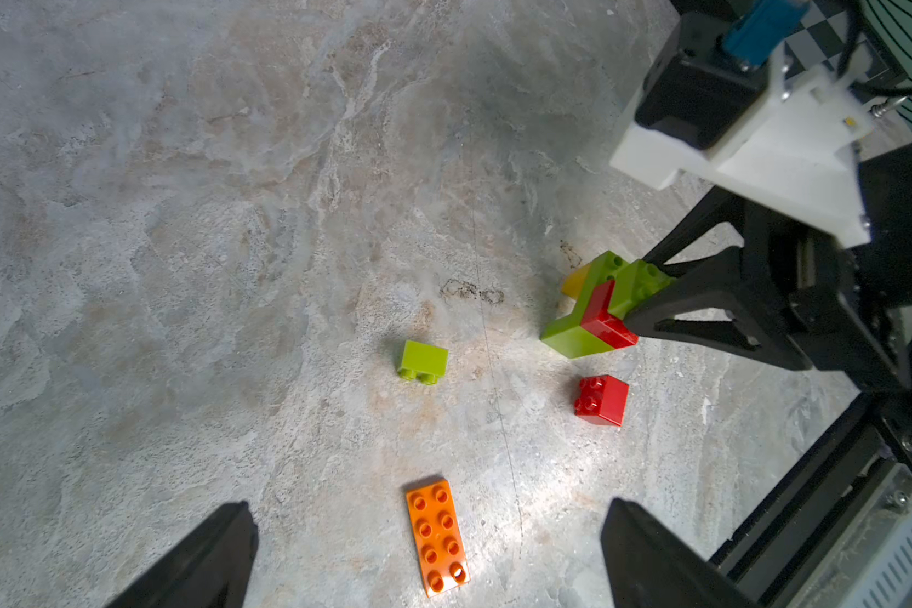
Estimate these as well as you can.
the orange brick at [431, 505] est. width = 0.031 m
